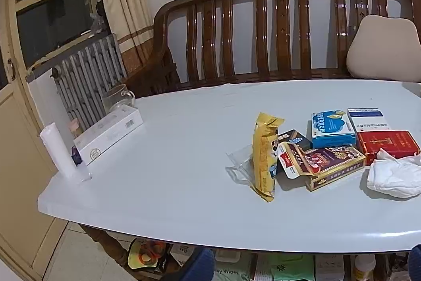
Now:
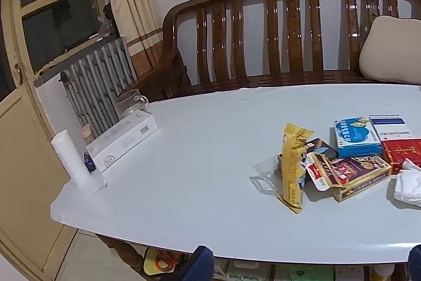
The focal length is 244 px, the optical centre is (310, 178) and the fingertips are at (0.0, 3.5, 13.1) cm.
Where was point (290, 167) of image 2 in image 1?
[261, 155]
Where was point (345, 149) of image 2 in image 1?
[319, 139]
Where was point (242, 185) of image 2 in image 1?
[217, 175]
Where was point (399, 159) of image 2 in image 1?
[374, 150]
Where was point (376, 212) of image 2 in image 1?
[348, 202]
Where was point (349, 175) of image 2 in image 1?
[321, 164]
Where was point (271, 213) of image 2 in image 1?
[244, 202]
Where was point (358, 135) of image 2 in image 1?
[333, 126]
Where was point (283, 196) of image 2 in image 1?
[256, 185]
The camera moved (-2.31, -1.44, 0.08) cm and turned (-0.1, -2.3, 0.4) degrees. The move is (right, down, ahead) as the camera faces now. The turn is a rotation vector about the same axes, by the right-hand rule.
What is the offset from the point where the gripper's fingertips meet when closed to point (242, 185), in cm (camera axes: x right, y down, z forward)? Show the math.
In image 1: (217, 175)
Lens distortion: too large to triangulate
Depth by eye: about 35.1 cm
Right of the camera: about -10.1 cm
Down from the camera: about 1.0 cm
From the fingertips = (right, down, depth) - fingertips = (-10.1, 1.0, 35.1) - (0.0, 3.5, 13.1) = (-10.1, -2.5, 22.0) cm
Is that point where the fingertips would close? no
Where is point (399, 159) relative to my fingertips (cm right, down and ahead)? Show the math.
In image 1: (374, 150)
Lens distortion: too large to triangulate
Depth by eye: about 32.9 cm
Right of the camera: about 12.6 cm
Down from the camera: about -2.6 cm
From the fingertips = (right, down, depth) - fingertips = (12.6, -2.6, 32.9) - (0.0, 3.5, 13.1) = (12.6, -6.1, 19.8) cm
Is that point where the fingertips would close? no
